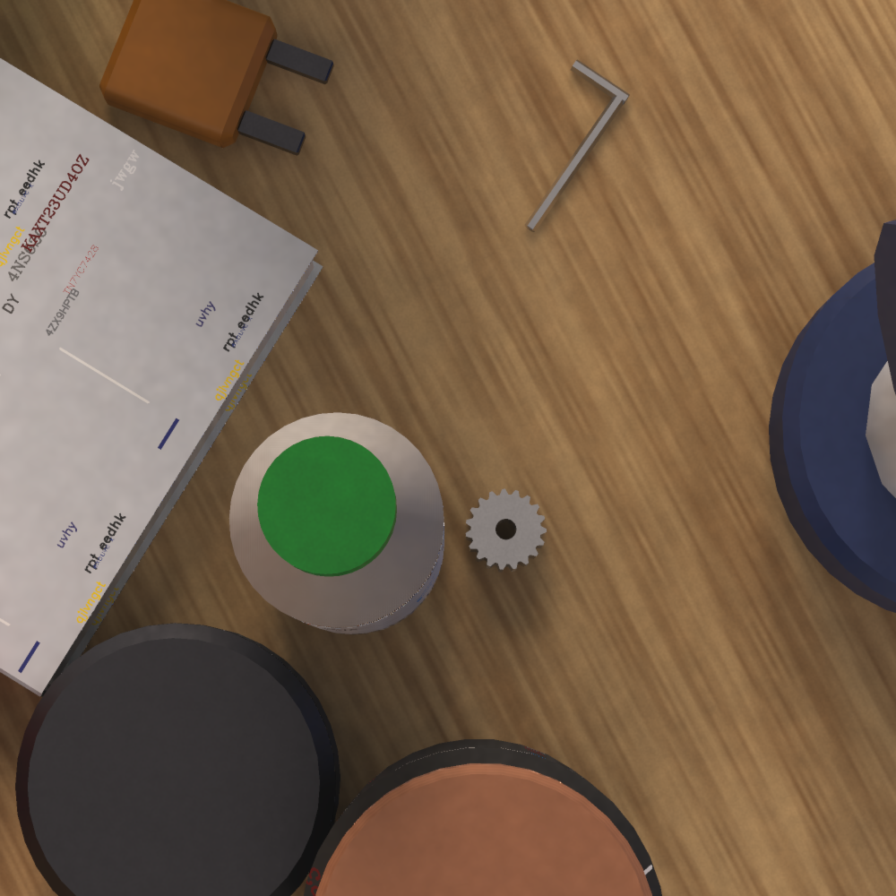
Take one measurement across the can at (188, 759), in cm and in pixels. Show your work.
Real size ≈ 8.5 cm
Edges: (18, 759), (338, 759)
Size in the image = 338 − 18 = 320 px
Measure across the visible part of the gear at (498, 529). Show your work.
Real size ≈ 2.1 cm
Edges: (468, 528), (545, 533)
Size in the image = √((545 − 468)² + (533 − 528)²) = 77 px
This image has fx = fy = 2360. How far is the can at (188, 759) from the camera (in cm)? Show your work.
Distance = focal length × real size / size in the image = 2360 × 8.5 / 320 = 62.7 cm
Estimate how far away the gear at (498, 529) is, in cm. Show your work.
Distance = focal length × real size / size in the image = 2360 × 2.1 / 77 = 64.4 cm
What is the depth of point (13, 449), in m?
0.64
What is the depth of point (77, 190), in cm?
64.6
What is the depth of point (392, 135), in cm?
67.4
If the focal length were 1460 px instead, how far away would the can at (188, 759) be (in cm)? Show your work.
Distance = focal length × real size / size in the image = 1460 × 8.5 / 320 = 38.8 cm
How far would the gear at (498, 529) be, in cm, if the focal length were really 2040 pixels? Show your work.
Distance = focal length × real size / size in the image = 2040 × 2.1 / 77 = 55.6 cm
